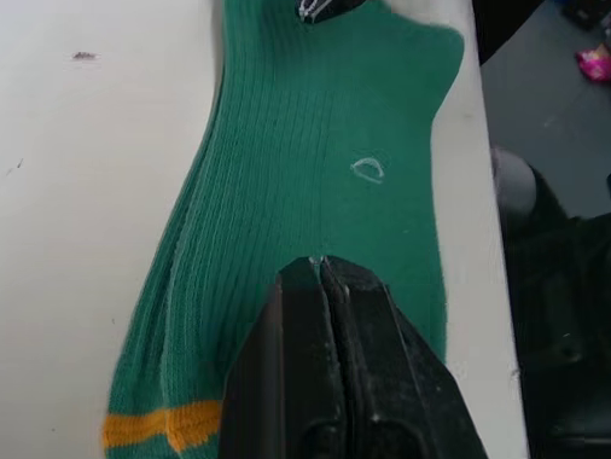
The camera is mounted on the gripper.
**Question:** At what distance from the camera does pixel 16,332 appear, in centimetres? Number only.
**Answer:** 11.3

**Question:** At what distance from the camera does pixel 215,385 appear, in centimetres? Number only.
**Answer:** 10.4

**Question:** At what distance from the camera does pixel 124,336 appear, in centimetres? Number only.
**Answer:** 11.7

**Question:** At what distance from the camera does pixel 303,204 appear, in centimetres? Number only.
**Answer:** 15.1

